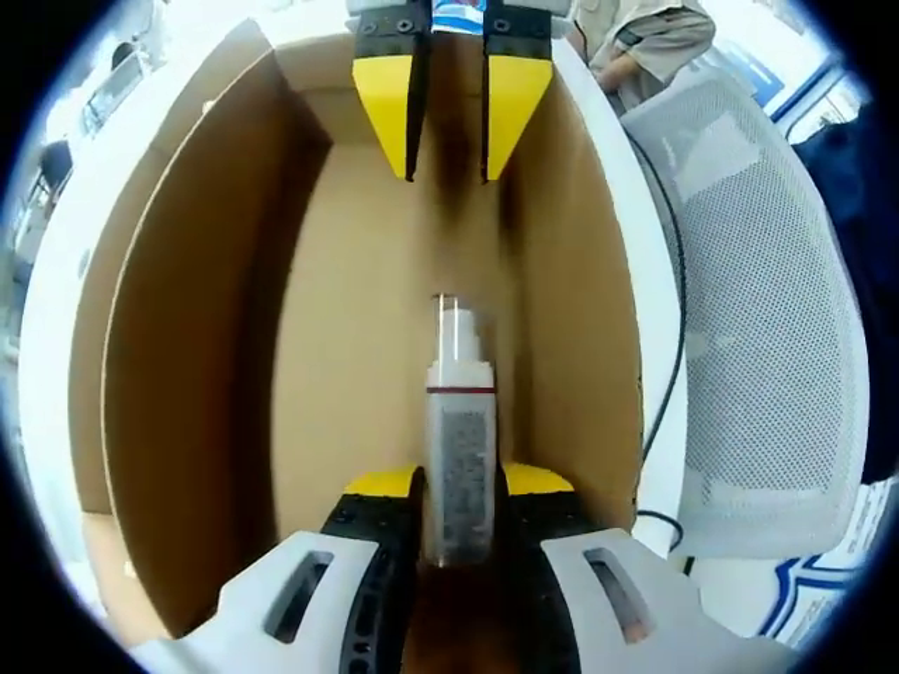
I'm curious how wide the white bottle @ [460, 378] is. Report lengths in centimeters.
2.5 cm

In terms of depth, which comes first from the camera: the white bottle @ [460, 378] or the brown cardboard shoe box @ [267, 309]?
the white bottle

